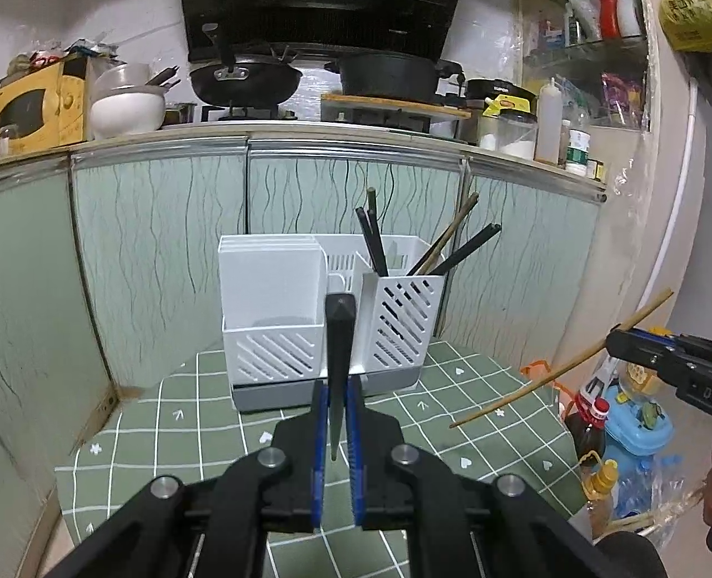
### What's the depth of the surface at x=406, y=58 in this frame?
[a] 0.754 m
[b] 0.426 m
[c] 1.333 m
[a] 0.754 m

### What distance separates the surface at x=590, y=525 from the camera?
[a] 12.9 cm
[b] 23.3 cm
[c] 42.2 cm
[b] 23.3 cm

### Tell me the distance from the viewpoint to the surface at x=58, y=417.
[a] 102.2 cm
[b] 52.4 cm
[b] 52.4 cm

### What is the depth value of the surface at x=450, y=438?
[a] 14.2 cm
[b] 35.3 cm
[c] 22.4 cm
[b] 35.3 cm

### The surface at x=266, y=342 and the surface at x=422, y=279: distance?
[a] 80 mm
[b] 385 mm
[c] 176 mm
[c] 176 mm

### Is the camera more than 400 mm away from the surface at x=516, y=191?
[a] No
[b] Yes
[b] Yes

